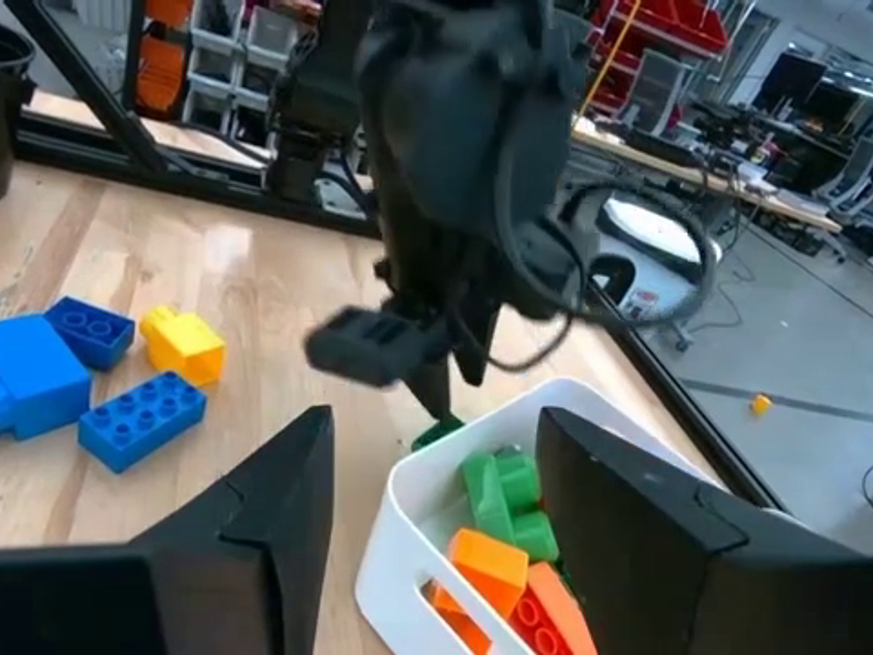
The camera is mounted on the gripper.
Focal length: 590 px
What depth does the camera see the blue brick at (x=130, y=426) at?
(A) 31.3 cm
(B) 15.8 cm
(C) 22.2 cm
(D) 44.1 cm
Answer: (A)
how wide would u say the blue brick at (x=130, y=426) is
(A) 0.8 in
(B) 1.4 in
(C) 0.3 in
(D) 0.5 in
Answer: (B)
